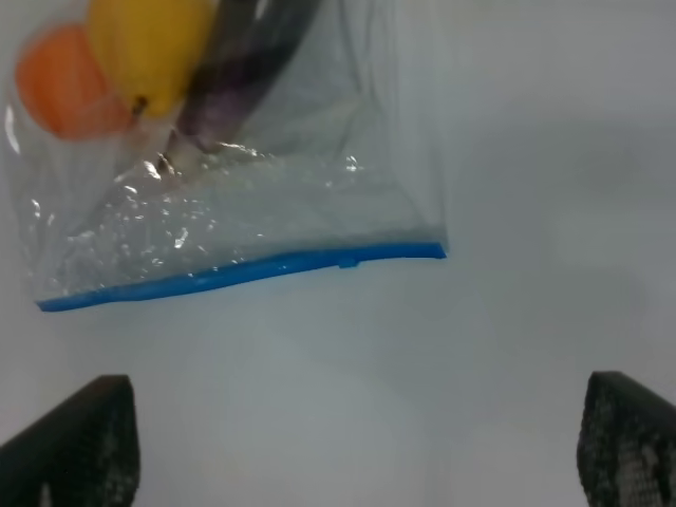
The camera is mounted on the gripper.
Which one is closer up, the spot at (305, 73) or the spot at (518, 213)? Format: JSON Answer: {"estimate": "spot at (518, 213)"}
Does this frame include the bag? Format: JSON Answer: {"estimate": true}
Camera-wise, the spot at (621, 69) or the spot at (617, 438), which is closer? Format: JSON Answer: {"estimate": "spot at (617, 438)"}
